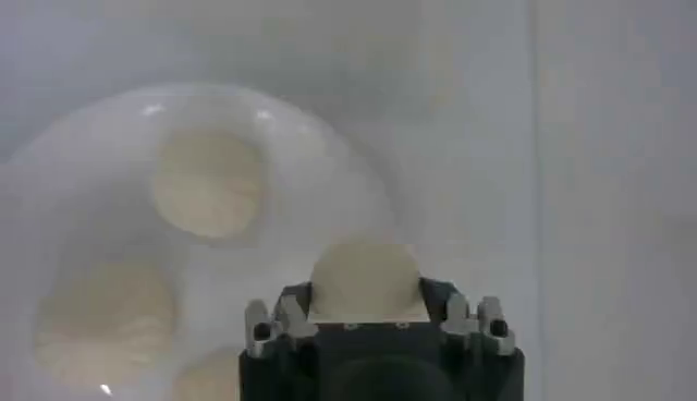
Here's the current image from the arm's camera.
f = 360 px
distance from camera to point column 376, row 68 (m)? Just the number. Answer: 0.321
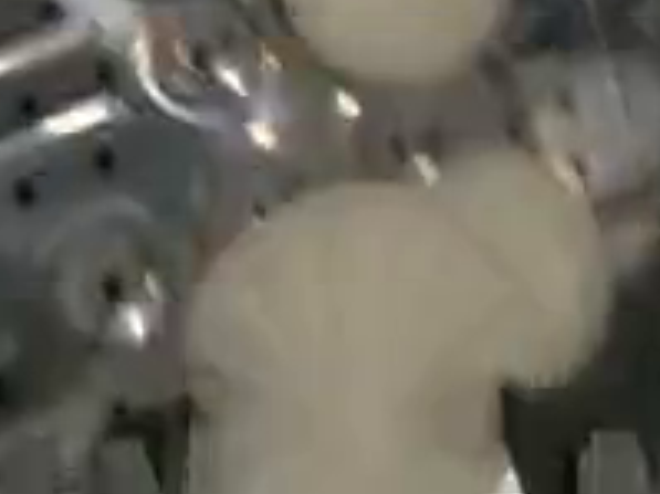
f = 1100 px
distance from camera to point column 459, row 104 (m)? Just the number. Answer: 0.364
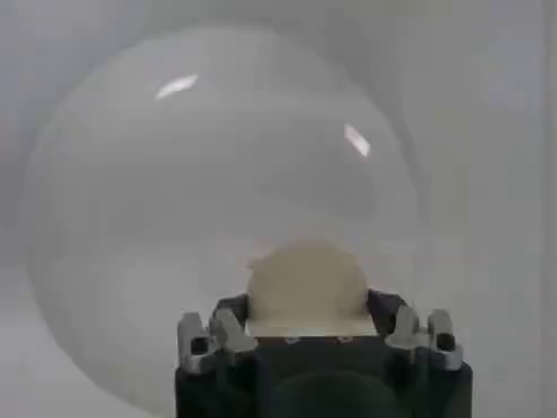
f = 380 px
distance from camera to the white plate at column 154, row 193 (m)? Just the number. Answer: 0.308
